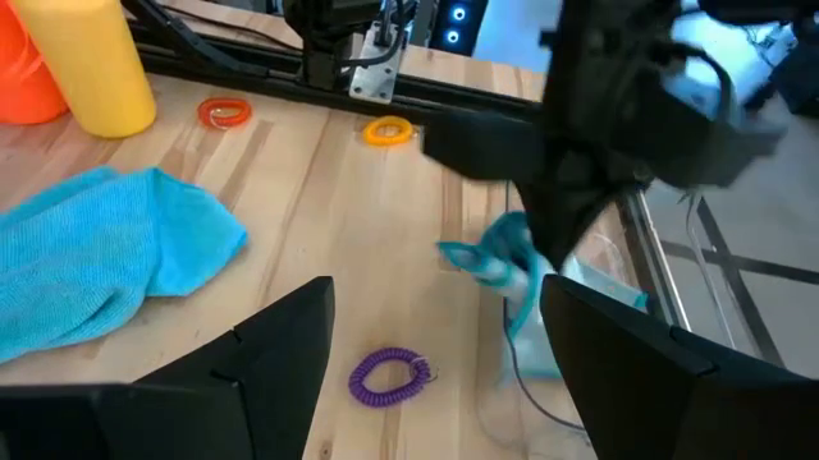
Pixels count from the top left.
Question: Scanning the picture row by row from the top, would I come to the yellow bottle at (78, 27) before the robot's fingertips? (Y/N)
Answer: Y

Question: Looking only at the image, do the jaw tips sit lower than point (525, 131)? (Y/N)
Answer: Y

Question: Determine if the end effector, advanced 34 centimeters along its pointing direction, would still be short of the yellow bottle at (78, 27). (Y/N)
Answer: N

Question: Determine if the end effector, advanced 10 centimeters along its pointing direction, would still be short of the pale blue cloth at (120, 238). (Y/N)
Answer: Y

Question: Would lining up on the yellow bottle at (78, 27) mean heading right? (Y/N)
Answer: N

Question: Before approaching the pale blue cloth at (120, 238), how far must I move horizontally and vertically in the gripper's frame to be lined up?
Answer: left 22.1 centimeters, down 5.8 centimeters

